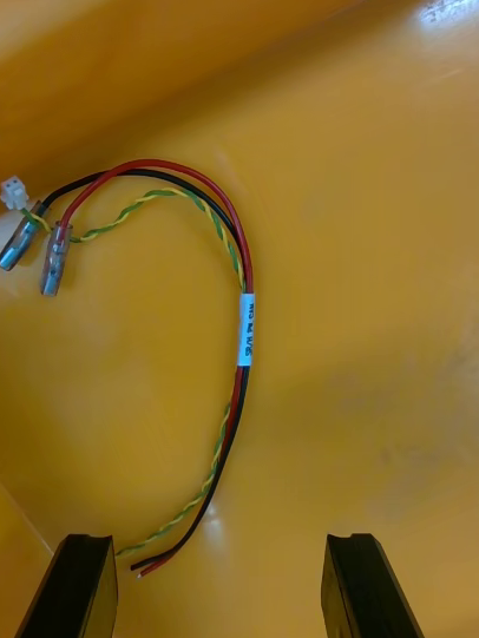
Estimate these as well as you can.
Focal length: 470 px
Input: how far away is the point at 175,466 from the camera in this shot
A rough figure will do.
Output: 16 cm
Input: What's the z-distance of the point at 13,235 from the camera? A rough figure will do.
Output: 13 cm
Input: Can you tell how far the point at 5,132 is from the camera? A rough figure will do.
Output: 9 cm
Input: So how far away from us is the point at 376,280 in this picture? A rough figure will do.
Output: 15 cm
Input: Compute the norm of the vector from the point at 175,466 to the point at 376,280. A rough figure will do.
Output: 9 cm
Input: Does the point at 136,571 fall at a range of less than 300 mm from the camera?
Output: yes
